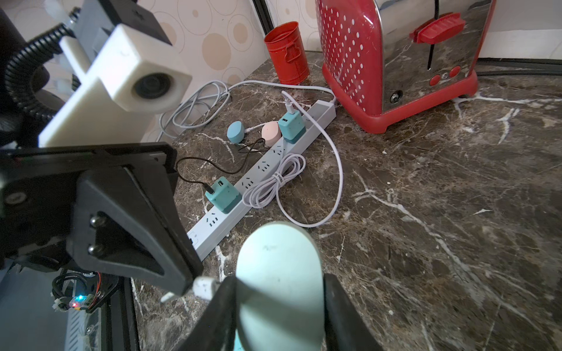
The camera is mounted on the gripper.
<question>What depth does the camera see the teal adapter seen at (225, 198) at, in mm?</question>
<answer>316 mm.</answer>
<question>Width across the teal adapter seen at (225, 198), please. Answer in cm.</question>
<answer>4.9 cm.</answer>
